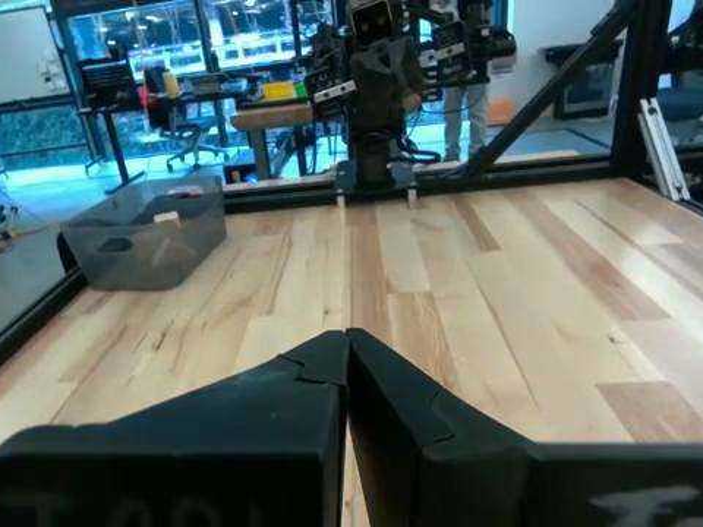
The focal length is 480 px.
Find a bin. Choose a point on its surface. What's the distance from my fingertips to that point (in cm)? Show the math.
Where the fingertips would meet: pixel (341, 351), depth ≈ 11.0 cm
Bin: pixel (141, 239), depth ≈ 52.3 cm
Ahead = object depth - fingertip depth = 52.3 - 11.0 = 41.3 cm
Right of the fingertips ≈ -18.3 cm
Down from the fingertips ≈ -5.1 cm
Distance = √(ahead² + right² + down²) = √(41.3² + (-18.3)² + (-5.1)²) = 45.5 cm
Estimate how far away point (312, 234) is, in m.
0.643
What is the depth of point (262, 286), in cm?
52.3
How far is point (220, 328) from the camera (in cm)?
45.3
